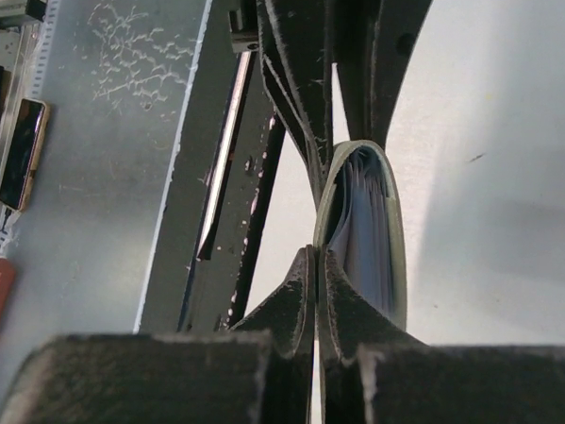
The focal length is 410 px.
What is the depth value of point column 21, row 6? Reply in plain English.

Roughly 26.5 inches.

Depth-wise, point column 34, row 131 or point column 288, row 292: which comes first? Reply in plain English.

That's point column 288, row 292.

Which is nearest the camera out of point column 4, row 298 and point column 469, row 73? Reply in plain English.

Point column 469, row 73 is nearer the lens.

Give the depth of point column 48, row 153 relative to the camera. Reply in plain English.

About 24.2 inches.

Find the distance between point column 491, row 330 and the camera. Reply in plain English.

Maybe 9.9 inches.

Can you measure point column 4, row 298 to point column 21, row 6? Reply in plain English.

Looks like 17.7 inches.

Distance, point column 491, row 330 to point column 288, row 292? Reply in plain English.

Roughly 8.2 inches.

